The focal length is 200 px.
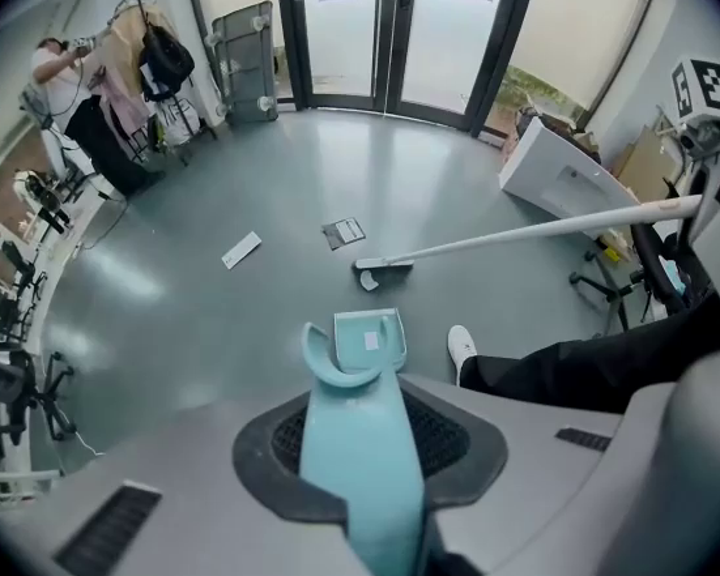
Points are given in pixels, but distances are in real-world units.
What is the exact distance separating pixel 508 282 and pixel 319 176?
1228 mm

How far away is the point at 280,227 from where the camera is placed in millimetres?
943

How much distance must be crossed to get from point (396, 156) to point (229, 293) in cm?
133.9

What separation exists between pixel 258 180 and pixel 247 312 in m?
0.870

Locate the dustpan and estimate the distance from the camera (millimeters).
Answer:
[370, 340], 739 millimeters

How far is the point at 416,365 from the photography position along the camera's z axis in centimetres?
71.2

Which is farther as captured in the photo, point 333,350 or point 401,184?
point 401,184

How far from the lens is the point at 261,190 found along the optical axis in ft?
3.463

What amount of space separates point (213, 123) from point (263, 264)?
223.7 cm

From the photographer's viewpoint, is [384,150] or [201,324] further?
[384,150]

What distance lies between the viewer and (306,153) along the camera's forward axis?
3.962ft

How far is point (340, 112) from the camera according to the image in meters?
1.510

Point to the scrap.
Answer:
(369, 282)

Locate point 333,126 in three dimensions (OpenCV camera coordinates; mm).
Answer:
(-237, -1386, 1385)

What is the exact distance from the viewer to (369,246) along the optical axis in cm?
90.6

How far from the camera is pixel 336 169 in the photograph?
44.55 inches

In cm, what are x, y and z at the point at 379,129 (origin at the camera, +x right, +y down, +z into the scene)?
(15.5, -132.5, 136.6)

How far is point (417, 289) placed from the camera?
828mm
